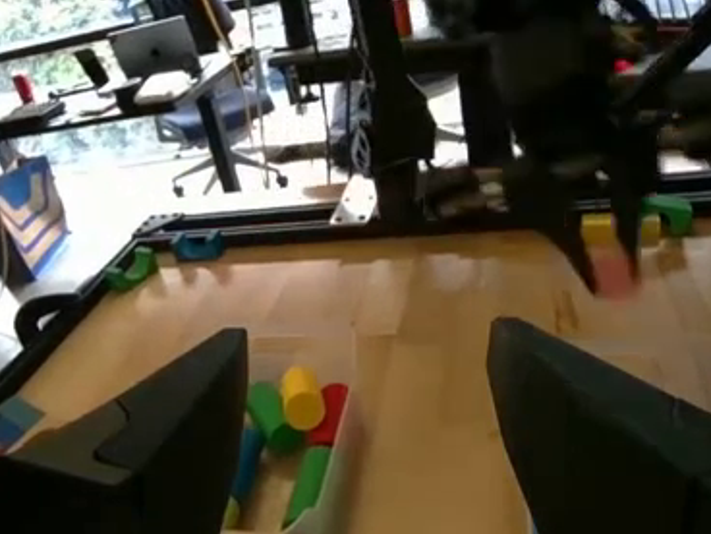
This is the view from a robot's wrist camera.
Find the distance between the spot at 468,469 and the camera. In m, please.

0.453

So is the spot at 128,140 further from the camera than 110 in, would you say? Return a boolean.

true

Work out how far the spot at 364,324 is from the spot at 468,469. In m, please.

0.203

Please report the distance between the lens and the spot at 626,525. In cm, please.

7.2

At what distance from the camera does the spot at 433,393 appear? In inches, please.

20.6

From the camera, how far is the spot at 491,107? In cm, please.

104.2

